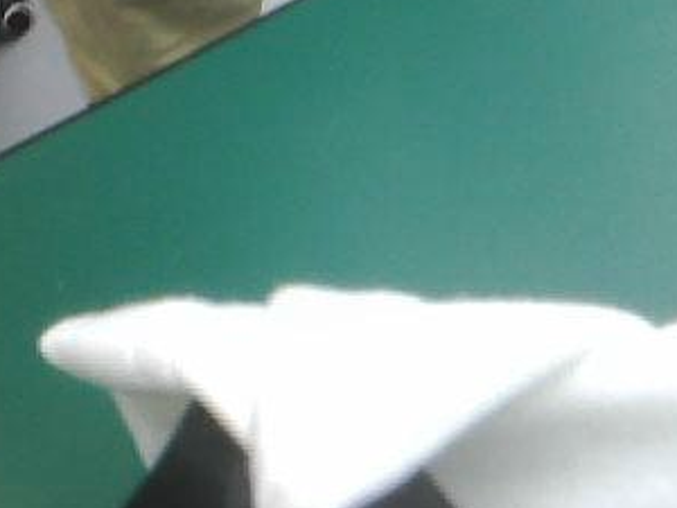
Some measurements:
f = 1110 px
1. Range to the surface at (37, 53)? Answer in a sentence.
The estimated depth of the surface at (37, 53) from the camera is 1816 mm.
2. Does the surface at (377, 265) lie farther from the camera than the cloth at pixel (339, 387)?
Yes.
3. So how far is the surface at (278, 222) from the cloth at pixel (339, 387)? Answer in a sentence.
The surface at (278, 222) and the cloth at pixel (339, 387) sit about 157 mm from each other.
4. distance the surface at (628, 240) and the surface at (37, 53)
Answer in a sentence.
The real-world distance between the surface at (628, 240) and the surface at (37, 53) is approximately 1710 mm.
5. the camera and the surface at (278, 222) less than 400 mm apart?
Yes.
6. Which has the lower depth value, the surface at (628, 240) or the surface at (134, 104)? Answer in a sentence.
For the surface at (628, 240) versus the surface at (134, 104), closer to the camera is the surface at (628, 240).
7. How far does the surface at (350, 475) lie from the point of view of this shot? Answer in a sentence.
The surface at (350, 475) sits 93 mm from the camera.
